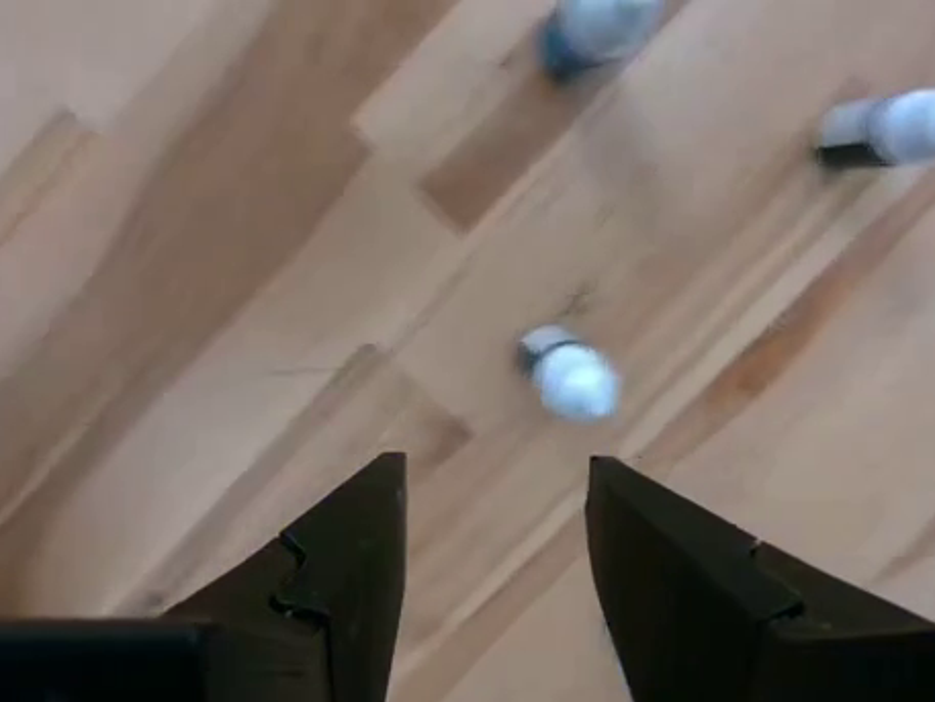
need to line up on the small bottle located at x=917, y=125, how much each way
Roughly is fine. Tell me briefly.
Slide 10 centimeters right and 6 centimeters up.

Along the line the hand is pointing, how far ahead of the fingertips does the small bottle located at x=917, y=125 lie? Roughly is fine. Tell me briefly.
Close to 7 centimeters.

